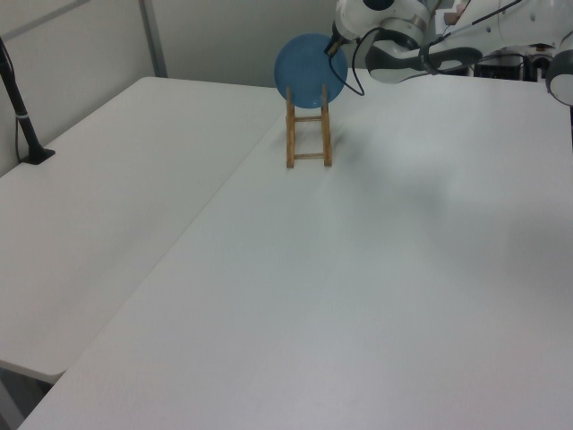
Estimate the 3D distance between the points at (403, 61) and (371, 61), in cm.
7.4
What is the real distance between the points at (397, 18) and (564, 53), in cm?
34.9
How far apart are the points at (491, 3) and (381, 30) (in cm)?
25.5
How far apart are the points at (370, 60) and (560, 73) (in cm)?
38.6
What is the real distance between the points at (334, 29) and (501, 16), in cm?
44.0
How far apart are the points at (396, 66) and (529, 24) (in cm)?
27.4
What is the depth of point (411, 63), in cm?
108.0
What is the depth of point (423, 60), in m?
1.059
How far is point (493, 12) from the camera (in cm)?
93.7
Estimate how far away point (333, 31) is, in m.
1.289
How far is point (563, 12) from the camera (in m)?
0.871
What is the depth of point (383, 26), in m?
1.142
